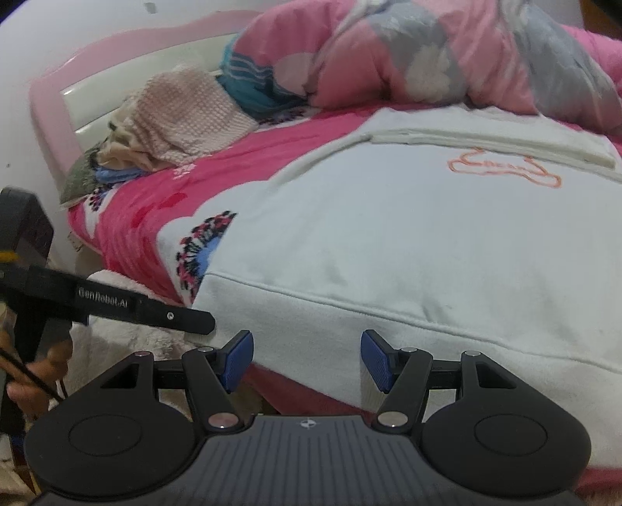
* **point <381, 310> camera range:** 15.7 cm
* **point <465, 437>–point <381, 310> distance:** 11.2 cm
* **more distant of point <279, 130> / point <465, 437>:** Point <279, 130>
